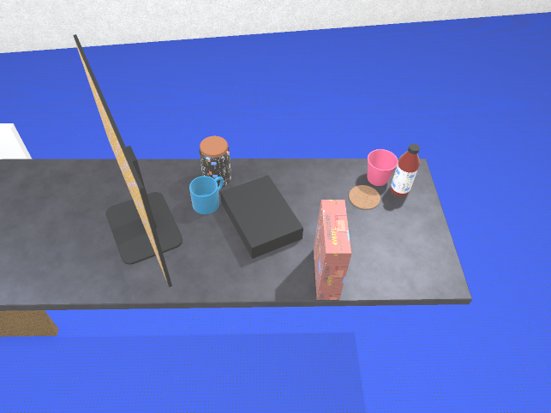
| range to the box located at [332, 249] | 1.04 metres. |
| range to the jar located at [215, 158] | 1.33 metres. |
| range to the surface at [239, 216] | 1.30 metres. |
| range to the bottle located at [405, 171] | 1.35 metres. |
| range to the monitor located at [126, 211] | 1.35 metres. |
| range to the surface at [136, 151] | 2.81 metres. |
